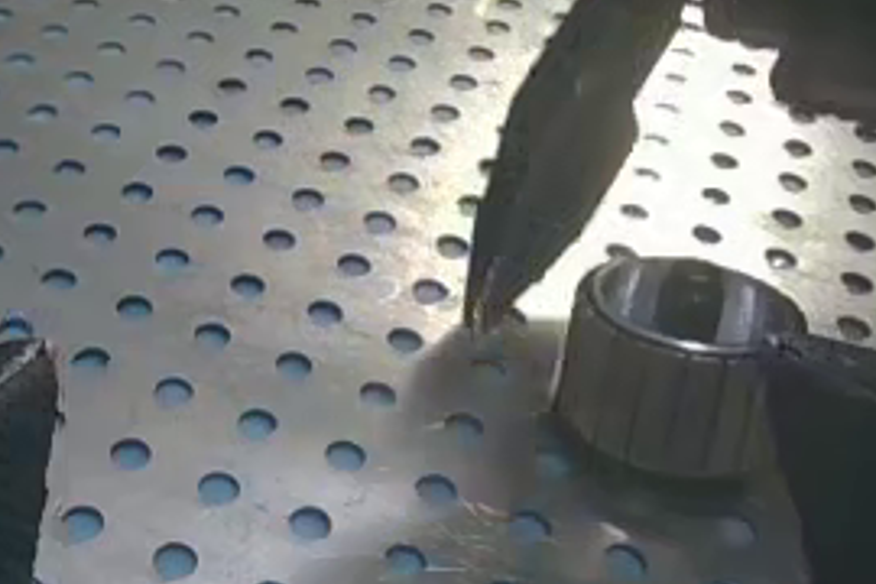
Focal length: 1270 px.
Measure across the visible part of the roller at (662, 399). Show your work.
Actual size: about 3.8 cm
Endpoints: (642, 474), (701, 261)
Apparent size = sqrt((701 - 642)^2 + (474 - 261)^2) = 221 px
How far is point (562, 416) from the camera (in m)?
0.21
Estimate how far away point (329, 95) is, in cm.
29.0
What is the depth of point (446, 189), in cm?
26.5
